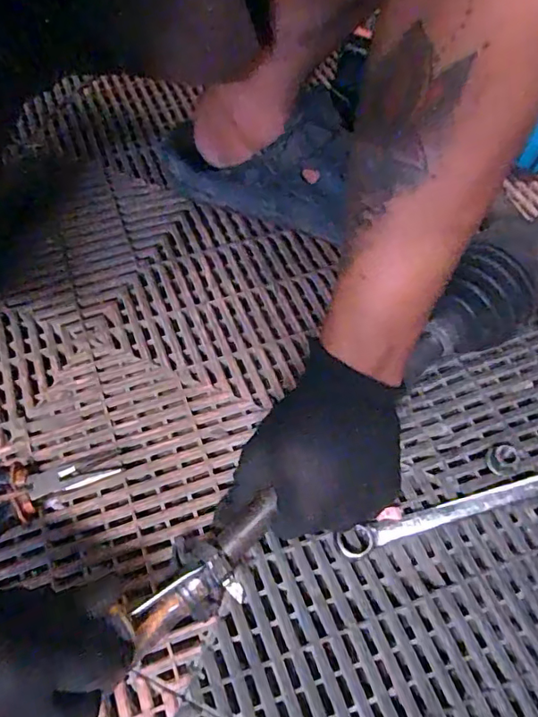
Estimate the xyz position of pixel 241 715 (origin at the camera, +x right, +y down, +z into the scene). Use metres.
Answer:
(-0.016, 0.212, 0.292)

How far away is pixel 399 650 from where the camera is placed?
0.313m

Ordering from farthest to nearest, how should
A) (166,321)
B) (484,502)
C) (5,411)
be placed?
1. (166,321)
2. (5,411)
3. (484,502)

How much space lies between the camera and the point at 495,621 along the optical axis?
32.3 centimetres

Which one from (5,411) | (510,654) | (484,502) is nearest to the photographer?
(510,654)

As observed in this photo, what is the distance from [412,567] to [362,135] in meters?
0.266

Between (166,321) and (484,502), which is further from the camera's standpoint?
(166,321)

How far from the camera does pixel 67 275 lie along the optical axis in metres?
0.490

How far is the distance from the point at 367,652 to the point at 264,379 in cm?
21.2

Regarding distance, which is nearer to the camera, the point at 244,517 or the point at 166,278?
the point at 244,517

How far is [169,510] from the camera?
1.198 feet

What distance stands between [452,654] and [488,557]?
0.229 ft

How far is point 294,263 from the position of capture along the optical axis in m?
0.507

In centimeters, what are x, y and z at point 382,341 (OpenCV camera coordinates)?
(6.3, -0.8, 29.6)

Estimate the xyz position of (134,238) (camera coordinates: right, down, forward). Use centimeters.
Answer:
(-13.1, -11.4, 51.4)

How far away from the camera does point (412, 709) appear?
29.4 cm

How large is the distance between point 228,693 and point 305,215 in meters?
0.391

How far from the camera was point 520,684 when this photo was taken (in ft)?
0.993

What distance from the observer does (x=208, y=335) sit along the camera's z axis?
17.84 inches

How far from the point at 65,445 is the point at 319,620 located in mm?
225

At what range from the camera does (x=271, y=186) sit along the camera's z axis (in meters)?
0.487

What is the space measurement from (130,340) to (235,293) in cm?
10.3

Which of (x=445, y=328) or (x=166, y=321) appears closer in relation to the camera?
(x=445, y=328)
